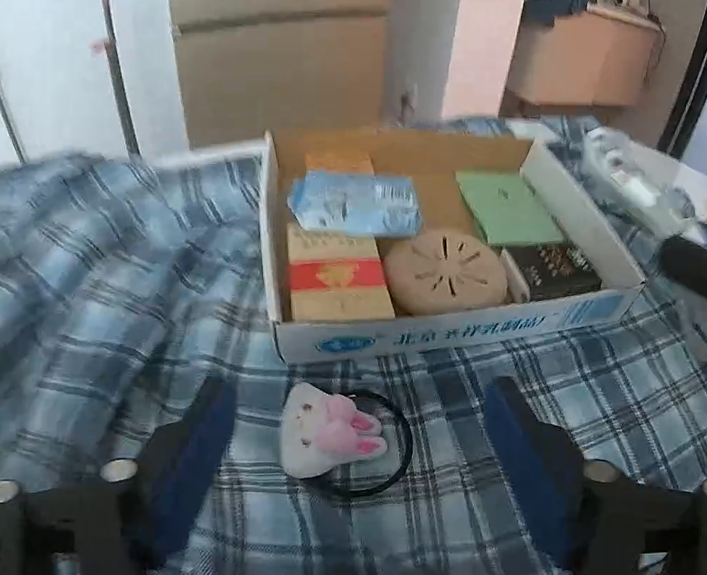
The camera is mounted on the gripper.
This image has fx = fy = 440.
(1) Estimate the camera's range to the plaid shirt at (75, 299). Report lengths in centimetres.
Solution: Roughly 23.3 cm from the viewpoint.
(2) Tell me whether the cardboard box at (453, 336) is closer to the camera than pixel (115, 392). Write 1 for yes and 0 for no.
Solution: 0
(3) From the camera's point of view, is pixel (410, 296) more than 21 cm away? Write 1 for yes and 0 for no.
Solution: 1
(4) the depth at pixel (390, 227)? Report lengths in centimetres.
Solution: It's roughly 27.3 cm from the lens.
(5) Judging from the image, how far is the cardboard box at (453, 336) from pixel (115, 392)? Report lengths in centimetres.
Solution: About 18.6 cm, straight-line.
